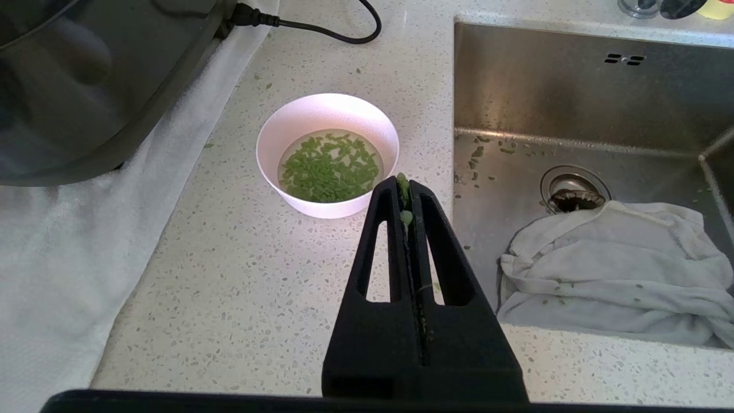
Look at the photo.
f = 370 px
Checking: how far is the white towel seen at x=51, y=257 from my camera right now?
1) 30.2 centimeters
2) 14.0 centimeters

1

Estimate the real-world distance between the white towel seen at x=51, y=257 and the surface at x=94, y=152.
1) 8.0 centimeters
2) 13.2 centimeters

2

Is the surface at x=94, y=152 nearer than 60 centimeters to the camera or not?
1) Yes
2) No

1

i need the depth for the surface at x=129, y=371
1) 53.2 centimeters
2) 26.8 centimeters

2

